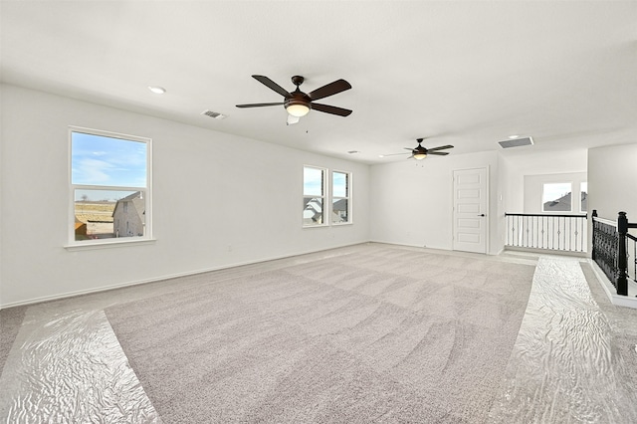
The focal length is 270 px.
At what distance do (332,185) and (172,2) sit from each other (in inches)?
241

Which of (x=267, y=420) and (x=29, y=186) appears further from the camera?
(x=29, y=186)

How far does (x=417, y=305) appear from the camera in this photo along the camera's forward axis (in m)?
3.24

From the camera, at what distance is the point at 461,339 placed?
240cm

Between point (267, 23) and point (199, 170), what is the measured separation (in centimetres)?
336

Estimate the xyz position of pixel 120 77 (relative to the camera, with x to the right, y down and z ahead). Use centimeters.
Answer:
(-219, -149, 300)

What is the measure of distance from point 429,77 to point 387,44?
2.83 ft

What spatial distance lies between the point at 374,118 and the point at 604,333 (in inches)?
144

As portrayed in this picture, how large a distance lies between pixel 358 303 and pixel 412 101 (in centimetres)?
273

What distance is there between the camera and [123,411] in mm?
1584

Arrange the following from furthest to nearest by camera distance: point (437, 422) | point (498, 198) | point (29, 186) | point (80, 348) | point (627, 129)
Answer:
point (498, 198), point (627, 129), point (29, 186), point (80, 348), point (437, 422)

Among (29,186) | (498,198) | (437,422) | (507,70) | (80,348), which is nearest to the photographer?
(437,422)

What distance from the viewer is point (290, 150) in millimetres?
6535

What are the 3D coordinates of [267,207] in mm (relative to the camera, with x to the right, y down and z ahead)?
(-1139, -99, 6020)

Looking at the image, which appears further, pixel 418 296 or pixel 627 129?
pixel 627 129

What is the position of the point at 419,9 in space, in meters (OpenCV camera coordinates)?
(0.72, -1.45, 1.94)

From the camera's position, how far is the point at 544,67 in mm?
2715

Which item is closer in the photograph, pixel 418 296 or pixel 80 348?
pixel 80 348

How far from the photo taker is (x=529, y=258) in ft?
20.6

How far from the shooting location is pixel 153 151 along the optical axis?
4.34 meters

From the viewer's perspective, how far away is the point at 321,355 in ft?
7.10

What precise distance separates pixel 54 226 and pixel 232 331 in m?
2.94

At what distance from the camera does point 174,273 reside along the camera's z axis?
4.59 meters
